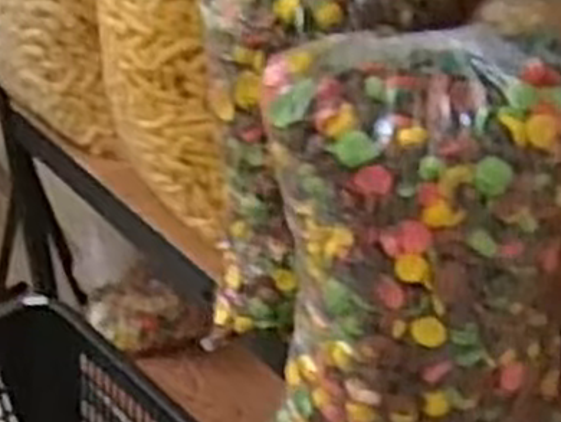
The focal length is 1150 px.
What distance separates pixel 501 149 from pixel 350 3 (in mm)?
206

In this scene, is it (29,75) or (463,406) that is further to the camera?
(29,75)

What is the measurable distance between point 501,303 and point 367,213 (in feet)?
0.33

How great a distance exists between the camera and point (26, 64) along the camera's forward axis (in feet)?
3.73

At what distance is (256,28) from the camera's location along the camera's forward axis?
80.1cm

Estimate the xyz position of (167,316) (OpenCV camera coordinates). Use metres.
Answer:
(-0.142, 0.132, 1.436)

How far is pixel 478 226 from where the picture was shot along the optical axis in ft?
2.19

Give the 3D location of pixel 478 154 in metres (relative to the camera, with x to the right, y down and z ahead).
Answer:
(0.108, -0.030, 0.652)

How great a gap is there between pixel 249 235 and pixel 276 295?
0.05 metres

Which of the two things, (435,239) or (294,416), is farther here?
(294,416)

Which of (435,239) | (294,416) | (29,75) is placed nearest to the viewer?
(435,239)

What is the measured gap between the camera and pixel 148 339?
1444 mm

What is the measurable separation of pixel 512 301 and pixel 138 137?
0.41 meters

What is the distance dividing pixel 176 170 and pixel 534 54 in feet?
1.34

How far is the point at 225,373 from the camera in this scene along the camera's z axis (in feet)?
4.65

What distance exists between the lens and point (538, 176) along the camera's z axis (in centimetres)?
66.1

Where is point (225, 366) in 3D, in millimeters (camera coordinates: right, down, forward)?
(-69, 194, 1426)

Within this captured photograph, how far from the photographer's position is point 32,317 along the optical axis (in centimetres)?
110.0

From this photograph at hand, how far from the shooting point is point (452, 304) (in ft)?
2.26

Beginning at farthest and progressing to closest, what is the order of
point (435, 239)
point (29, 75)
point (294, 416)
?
point (29, 75), point (294, 416), point (435, 239)

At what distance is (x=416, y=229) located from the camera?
67.0 cm

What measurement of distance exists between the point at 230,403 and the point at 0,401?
34.3 cm
